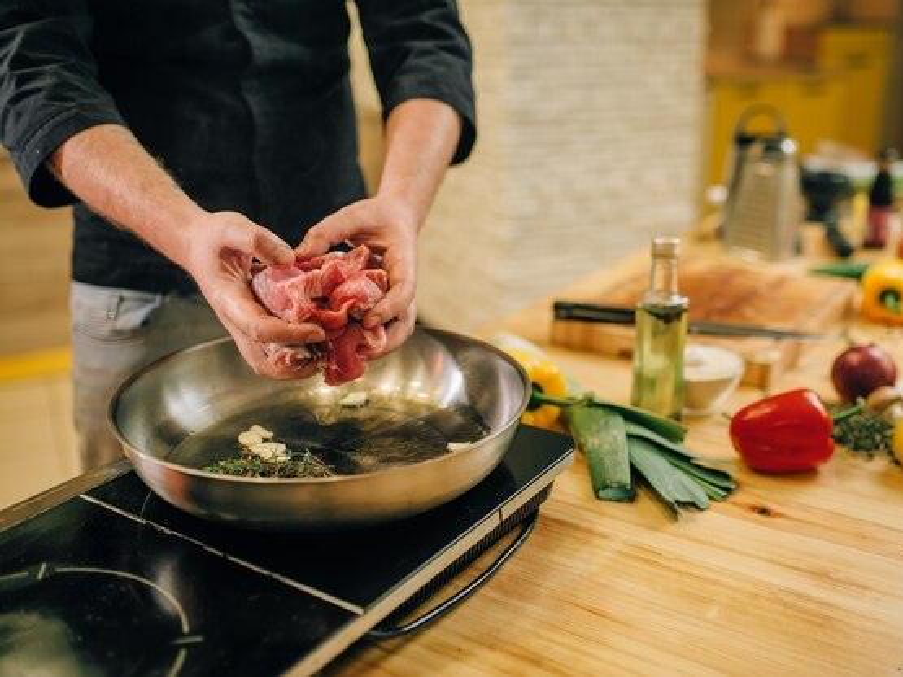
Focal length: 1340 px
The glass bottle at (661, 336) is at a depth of 123.3 cm.
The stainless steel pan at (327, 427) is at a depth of 111.9 cm.
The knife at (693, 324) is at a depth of 145.6 cm.
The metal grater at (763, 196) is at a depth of 187.5 cm.
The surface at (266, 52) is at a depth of 136.9 cm.
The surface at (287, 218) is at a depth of 144.2 cm.
